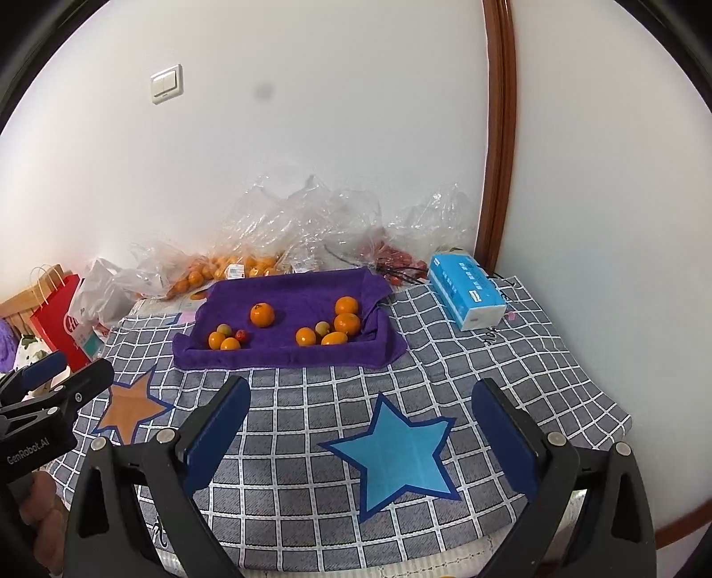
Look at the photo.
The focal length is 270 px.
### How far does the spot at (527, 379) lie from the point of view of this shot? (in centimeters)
34.8 centimeters.

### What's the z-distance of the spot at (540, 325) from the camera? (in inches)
18.0 inches.

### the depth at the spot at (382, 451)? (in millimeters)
293 millimeters.

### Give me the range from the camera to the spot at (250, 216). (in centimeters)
55.0 centimeters.

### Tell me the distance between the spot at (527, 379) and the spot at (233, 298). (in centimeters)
55.6 centimeters.

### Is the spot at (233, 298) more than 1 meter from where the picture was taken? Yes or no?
No.

